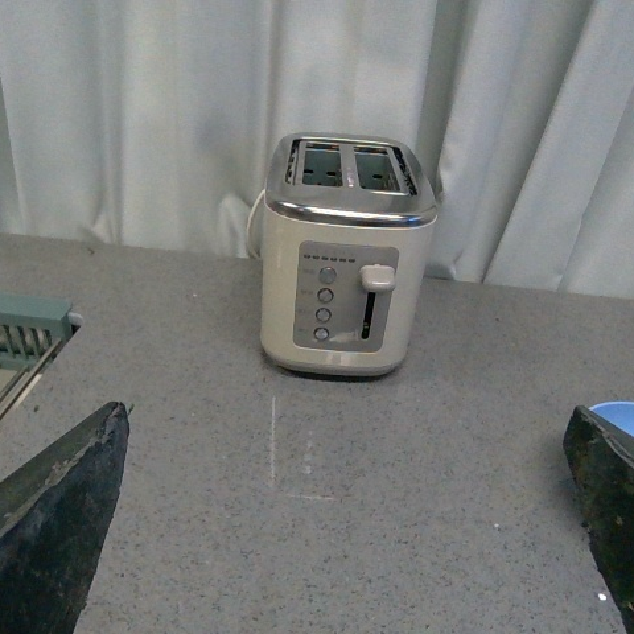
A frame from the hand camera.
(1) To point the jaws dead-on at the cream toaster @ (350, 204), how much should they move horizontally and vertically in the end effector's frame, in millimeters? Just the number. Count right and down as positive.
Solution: (39, 66)
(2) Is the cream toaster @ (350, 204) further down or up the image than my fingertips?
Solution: up
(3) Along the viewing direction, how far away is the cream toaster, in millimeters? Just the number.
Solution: 439
